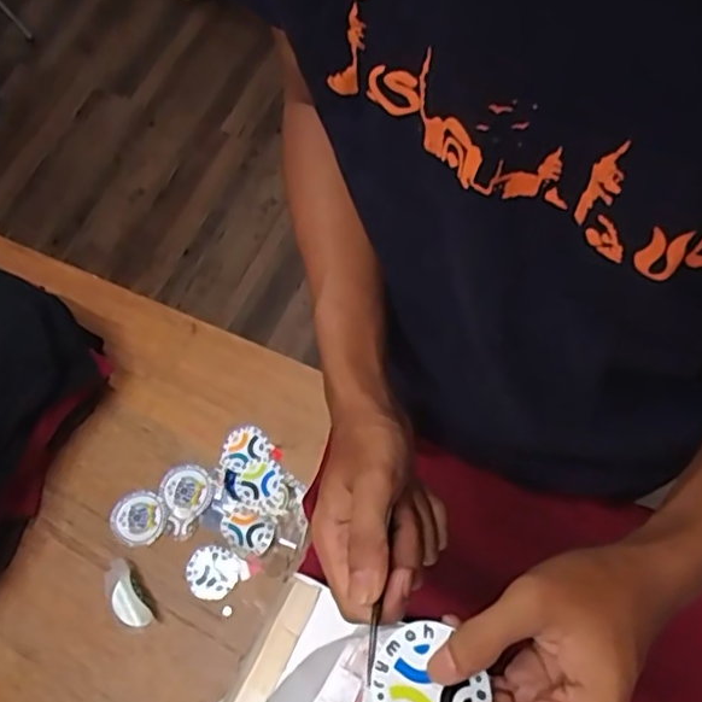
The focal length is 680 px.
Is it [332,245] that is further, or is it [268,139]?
[268,139]

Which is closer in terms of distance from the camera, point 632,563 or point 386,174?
point 632,563

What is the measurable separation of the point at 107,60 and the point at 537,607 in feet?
7.490

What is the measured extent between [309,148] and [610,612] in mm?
342

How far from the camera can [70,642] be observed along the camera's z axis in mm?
721

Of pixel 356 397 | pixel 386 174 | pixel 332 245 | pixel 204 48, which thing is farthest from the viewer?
pixel 204 48

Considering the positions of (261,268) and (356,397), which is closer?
(356,397)

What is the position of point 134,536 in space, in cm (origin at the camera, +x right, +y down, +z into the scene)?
(-23.7, 20.3, 75.0)

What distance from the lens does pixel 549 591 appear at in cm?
31.7

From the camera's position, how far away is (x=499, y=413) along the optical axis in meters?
0.498

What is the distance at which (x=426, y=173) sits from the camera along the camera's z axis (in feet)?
1.161

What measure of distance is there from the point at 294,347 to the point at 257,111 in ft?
2.503

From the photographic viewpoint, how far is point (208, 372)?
32.44 inches

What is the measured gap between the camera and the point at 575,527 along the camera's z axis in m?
0.701

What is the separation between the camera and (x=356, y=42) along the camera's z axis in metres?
0.334

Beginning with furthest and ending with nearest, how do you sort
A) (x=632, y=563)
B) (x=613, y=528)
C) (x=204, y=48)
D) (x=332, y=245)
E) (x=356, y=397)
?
(x=204, y=48) → (x=613, y=528) → (x=332, y=245) → (x=356, y=397) → (x=632, y=563)

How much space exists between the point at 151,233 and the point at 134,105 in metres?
0.483

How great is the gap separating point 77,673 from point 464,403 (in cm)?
50.7

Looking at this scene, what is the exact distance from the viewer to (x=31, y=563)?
29.99 inches

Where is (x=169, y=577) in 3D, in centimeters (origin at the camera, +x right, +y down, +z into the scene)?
(-19.5, 24.3, 73.5)

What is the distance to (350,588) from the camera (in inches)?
14.03

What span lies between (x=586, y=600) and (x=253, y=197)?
65.66 inches

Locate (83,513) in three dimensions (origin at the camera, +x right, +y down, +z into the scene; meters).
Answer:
(-0.301, 0.183, 0.772)
